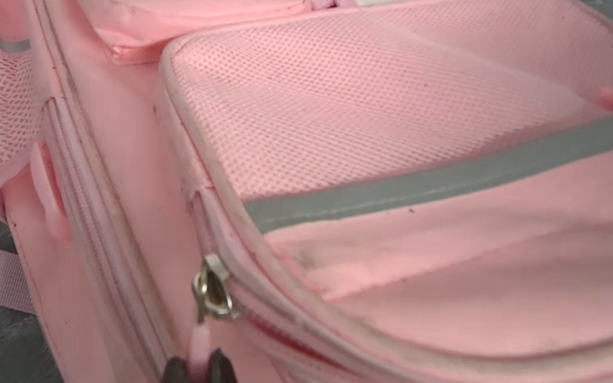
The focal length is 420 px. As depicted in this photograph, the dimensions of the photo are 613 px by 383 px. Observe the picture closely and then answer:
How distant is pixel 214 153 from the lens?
107 mm

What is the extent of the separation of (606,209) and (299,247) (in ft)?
0.303

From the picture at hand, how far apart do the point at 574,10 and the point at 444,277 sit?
0.183 m

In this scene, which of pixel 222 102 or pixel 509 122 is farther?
pixel 509 122

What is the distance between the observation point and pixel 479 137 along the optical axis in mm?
154

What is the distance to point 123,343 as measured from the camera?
4.70 inches

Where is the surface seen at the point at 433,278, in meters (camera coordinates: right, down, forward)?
(0.027, 0.018, 0.108)

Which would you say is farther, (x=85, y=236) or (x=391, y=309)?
(x=85, y=236)

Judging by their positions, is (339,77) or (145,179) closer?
(145,179)

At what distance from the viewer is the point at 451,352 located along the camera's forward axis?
0.095m

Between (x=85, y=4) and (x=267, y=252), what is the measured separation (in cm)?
13.1

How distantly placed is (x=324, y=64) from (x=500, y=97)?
0.067 m

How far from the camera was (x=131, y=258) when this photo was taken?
0.374ft

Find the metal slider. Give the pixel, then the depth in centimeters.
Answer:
[213, 297], 9.5 centimeters

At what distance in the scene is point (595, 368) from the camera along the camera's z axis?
99mm

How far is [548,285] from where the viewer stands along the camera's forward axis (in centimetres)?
11.1

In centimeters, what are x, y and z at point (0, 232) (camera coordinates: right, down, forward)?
(-17.5, 2.4, 20.8)

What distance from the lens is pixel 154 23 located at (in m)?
0.155
